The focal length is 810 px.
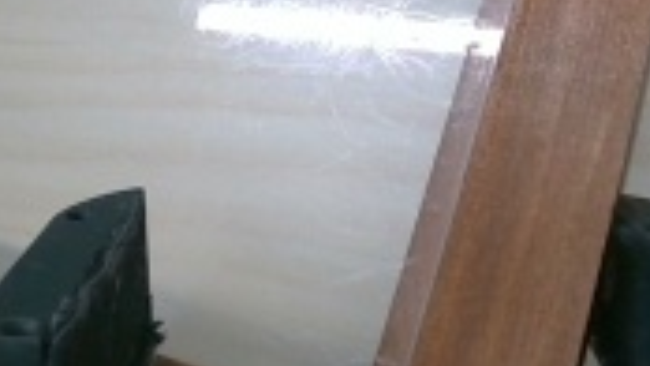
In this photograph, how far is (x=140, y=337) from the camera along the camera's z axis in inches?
3.54

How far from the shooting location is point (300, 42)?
0.622ft

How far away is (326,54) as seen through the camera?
0.19 meters

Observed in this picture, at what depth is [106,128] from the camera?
0.20 metres

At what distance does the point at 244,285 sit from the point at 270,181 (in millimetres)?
24

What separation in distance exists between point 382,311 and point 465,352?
0.231ft

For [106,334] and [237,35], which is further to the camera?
[237,35]

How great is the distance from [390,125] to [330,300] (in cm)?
4.0

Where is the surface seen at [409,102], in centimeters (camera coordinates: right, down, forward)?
(1.8, -1.7, 17.3)

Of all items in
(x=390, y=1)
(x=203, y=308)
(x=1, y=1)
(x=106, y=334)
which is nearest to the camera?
(x=106, y=334)

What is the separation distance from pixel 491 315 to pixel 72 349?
4.2 centimetres

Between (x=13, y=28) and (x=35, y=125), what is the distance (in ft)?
0.12

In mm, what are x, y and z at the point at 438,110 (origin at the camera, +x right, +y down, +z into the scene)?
(24, -15, 170)

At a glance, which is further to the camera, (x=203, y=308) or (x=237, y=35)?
(x=237, y=35)

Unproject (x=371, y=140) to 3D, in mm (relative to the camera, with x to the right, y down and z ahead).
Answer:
(10, -9, 172)

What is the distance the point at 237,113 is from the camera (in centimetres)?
18.6

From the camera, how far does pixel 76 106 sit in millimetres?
202

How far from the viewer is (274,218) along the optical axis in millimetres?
170

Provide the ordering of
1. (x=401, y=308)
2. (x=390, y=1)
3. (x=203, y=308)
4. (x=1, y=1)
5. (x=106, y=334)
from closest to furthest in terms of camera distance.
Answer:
1. (x=106, y=334)
2. (x=401, y=308)
3. (x=203, y=308)
4. (x=390, y=1)
5. (x=1, y=1)

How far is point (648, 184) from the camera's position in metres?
0.15

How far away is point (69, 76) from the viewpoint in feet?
0.68

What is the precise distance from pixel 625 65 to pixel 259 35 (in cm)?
11.7

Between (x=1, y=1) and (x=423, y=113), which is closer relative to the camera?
(x=423, y=113)
